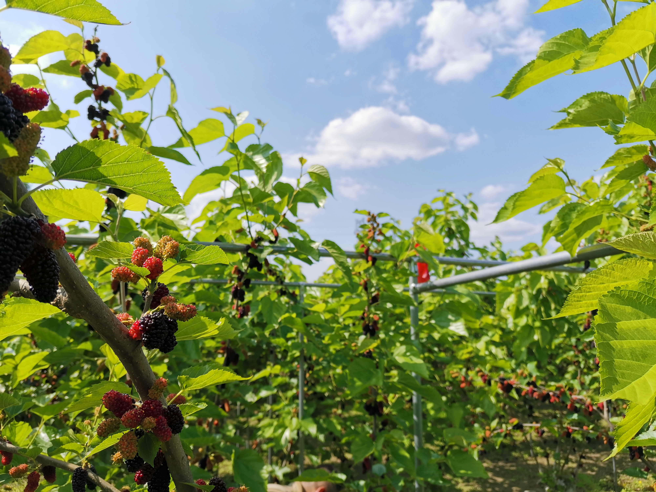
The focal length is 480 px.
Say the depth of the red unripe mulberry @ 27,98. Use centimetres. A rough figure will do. 24
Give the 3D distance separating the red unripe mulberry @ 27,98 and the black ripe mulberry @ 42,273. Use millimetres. 90
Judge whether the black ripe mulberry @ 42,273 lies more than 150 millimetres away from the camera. Yes.
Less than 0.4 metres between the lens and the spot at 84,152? Yes.
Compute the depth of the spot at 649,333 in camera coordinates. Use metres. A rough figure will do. 0.24
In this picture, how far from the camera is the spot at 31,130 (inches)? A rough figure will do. 9
